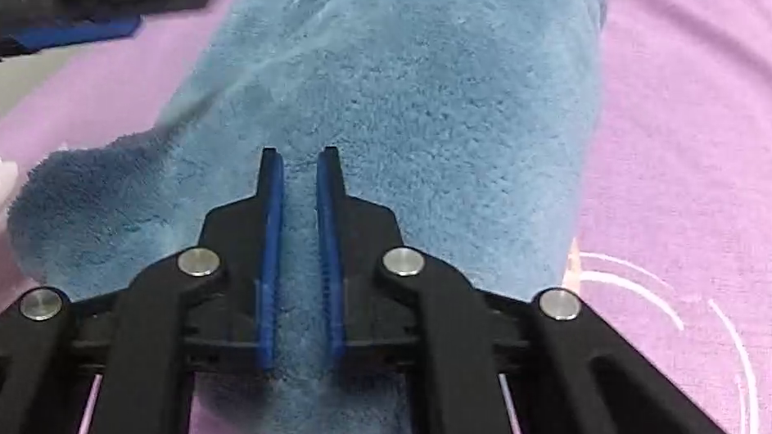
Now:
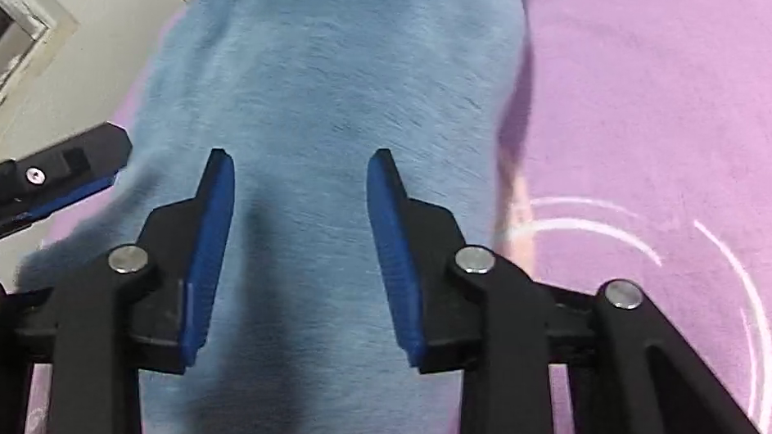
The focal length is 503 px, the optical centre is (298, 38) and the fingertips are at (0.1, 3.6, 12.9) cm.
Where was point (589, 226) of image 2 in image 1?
[628, 285]
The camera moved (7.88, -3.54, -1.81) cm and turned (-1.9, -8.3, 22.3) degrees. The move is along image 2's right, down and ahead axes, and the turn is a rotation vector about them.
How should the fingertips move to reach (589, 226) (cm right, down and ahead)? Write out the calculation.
Same point in image 1: (628, 285)
Lens distortion: too large to triangulate
Estimated depth ≈ 15.5 cm
Right of the camera ≈ 10.9 cm
Down from the camera ≈ 7.0 cm
From the fingertips = (right, down, depth) - fingertips = (10.9, 7.0, 15.5) - (0.1, 3.6, 12.9) = (10.8, 3.4, 2.6) cm
Would the fingertips close on that exact spot? no
